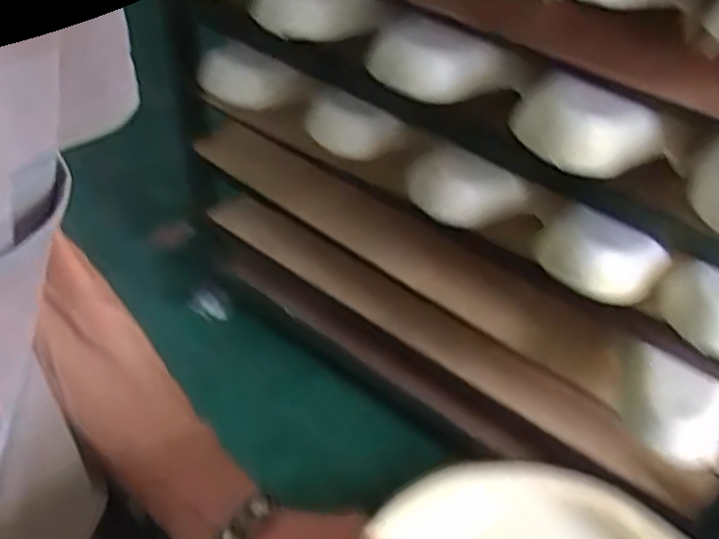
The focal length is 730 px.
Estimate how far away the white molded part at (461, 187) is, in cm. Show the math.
Opposite edges: (415, 158), (522, 211)
Actual size ~ 16.3 cm
Size in pixels = sqrt((522 - 415)**2 + (211 - 158)**2) = 119 px
Depth = focal length * actual size / size in pixels = 730 * 16.3 / 119 = 100.0 cm
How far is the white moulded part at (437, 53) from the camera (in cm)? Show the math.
Opposite edges: (377, 34), (507, 85)
Actual size ~ 17.0 cm
Size in pixels = sqrt((507 - 377)**2 + (85 - 34)**2) = 140 px
Depth = focal length * actual size / size in pixels = 730 * 17.0 / 140 = 88.6 cm
